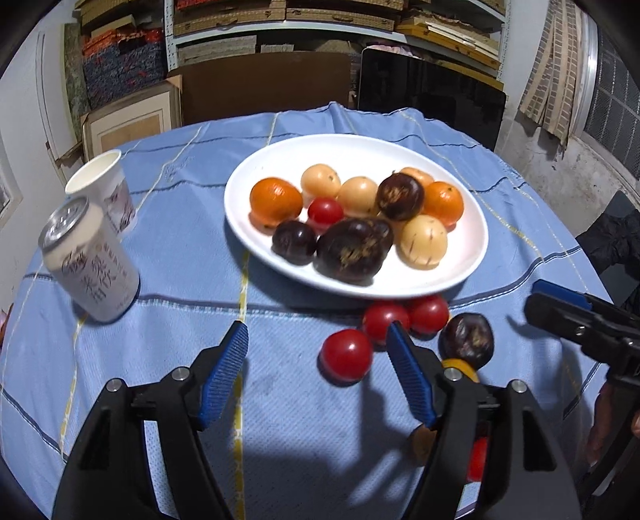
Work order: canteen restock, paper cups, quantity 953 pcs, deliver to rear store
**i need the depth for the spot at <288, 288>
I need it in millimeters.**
about 180mm

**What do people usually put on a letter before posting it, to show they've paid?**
A postage stamp

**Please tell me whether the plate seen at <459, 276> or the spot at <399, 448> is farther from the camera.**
the plate seen at <459, 276>

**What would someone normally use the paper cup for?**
Holding a drink

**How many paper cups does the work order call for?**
953 pcs

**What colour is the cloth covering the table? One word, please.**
Blue

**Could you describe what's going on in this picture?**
A white oval plate piled with small round fruits and vegetables in orange, red, cream and dark purple sits on a table with a blue cloth, and a few more have been left beside it. A can and a paper cup stand to the left, while black grippers with blue pads reach in from the bottom and right. Behind the table are shelves and stacked items in a cluttered room.

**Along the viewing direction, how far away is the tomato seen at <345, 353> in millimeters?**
about 127mm

